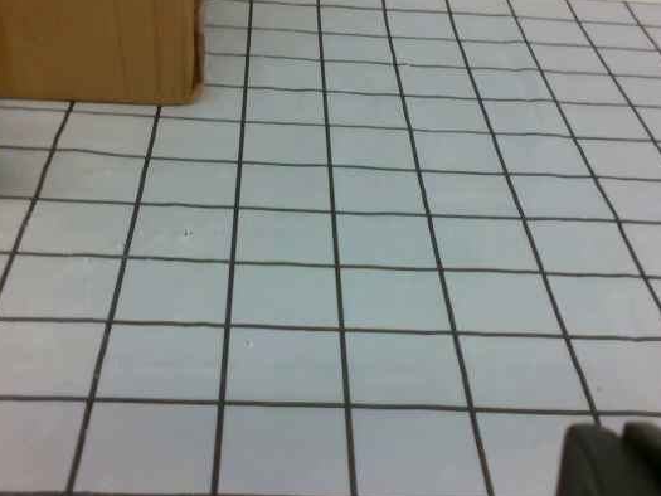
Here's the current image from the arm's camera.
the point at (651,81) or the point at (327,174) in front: the point at (327,174)
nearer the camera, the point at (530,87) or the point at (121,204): the point at (121,204)
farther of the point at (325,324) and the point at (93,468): the point at (325,324)
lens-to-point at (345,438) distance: 0.276 meters
